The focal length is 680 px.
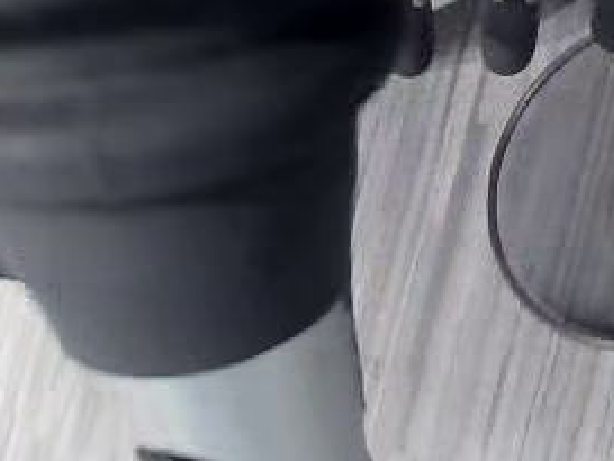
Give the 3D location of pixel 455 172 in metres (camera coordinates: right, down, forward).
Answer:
(0.196, -0.078, 0.876)

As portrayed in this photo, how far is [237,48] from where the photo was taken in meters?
0.045

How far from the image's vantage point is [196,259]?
0.053 meters

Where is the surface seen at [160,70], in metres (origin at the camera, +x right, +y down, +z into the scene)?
(-0.009, -0.010, 0.046)

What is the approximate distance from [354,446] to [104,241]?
3.4 cm

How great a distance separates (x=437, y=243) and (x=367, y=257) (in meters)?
0.130

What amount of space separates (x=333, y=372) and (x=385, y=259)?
87.9cm

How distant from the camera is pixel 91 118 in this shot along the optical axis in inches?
1.87

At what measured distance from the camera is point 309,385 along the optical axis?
0.204ft

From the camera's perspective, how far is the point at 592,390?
65.3 centimetres

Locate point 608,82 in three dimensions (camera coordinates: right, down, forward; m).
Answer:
(0.217, -0.108, 0.466)

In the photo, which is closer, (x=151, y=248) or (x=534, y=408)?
(x=151, y=248)

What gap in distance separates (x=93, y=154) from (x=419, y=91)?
37.92 inches

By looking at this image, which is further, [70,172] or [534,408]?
[534,408]

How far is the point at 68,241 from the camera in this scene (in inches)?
2.14

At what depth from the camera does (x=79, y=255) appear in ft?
0.180

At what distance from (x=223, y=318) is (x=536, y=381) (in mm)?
714

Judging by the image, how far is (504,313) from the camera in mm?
757

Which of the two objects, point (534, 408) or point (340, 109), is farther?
point (534, 408)

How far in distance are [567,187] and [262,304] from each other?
51.9 centimetres

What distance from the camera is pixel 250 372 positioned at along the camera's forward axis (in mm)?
59
